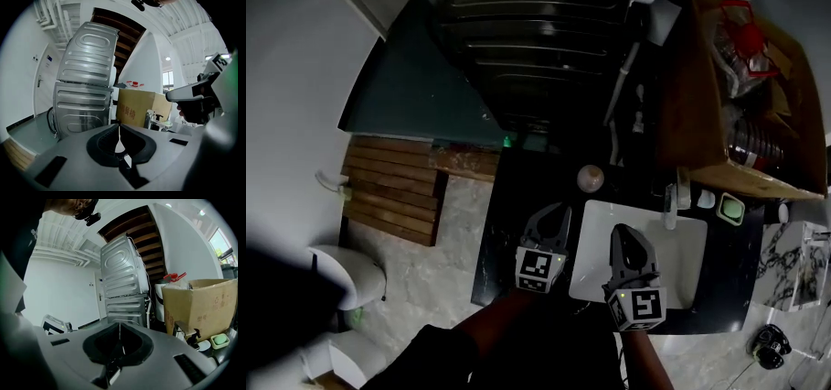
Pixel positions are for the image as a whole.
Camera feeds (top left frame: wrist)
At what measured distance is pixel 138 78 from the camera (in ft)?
4.273

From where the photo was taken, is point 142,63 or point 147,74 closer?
point 147,74

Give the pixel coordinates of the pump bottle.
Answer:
[157,118]

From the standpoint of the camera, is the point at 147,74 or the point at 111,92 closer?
the point at 111,92

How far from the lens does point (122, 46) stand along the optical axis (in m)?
1.234

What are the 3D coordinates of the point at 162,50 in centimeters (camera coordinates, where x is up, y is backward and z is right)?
(151.6, -127.8, 142.3)

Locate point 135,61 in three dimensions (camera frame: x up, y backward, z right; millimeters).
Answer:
(999, -1428, 451)

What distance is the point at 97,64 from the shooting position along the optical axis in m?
0.438

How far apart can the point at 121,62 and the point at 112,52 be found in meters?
1.428

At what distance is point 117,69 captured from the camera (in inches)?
76.67

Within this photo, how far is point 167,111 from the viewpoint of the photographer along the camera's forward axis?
0.514 meters

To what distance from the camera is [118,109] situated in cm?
80.8

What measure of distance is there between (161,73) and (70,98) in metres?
1.286

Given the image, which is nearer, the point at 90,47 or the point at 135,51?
the point at 90,47

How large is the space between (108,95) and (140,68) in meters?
1.146

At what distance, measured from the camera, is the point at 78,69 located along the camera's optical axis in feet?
1.229

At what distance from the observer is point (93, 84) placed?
444 millimetres

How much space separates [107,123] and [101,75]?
0.455 metres
